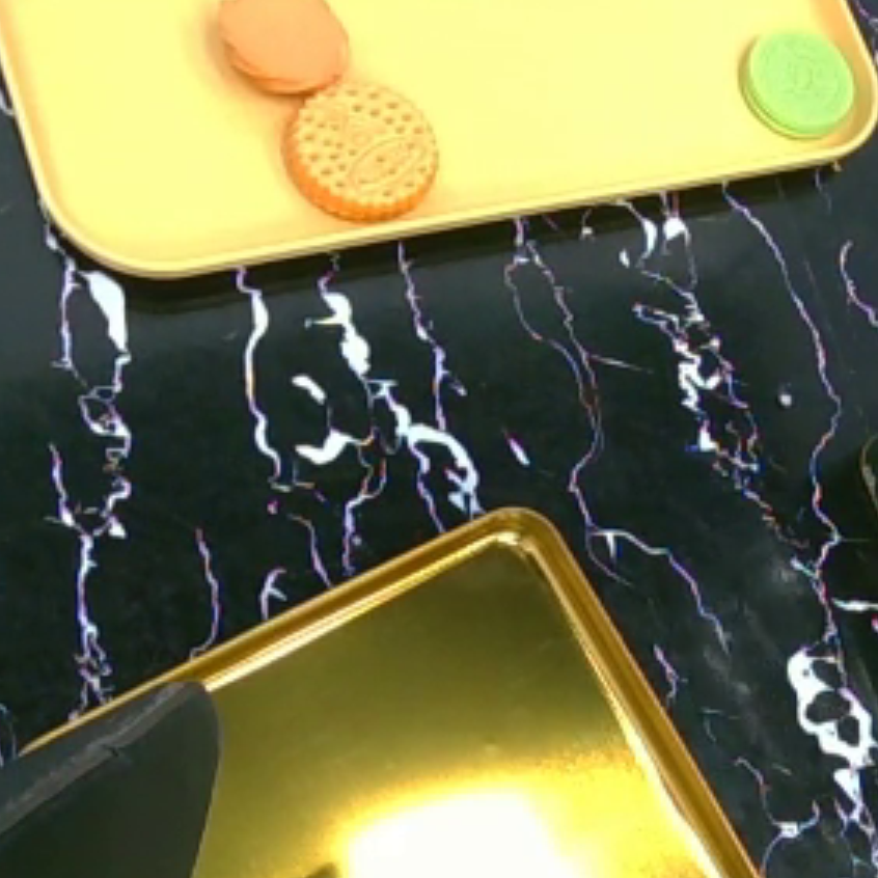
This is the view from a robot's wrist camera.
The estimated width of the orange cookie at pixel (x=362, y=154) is 49mm.
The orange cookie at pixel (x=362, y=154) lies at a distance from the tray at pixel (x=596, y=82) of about 99mm.
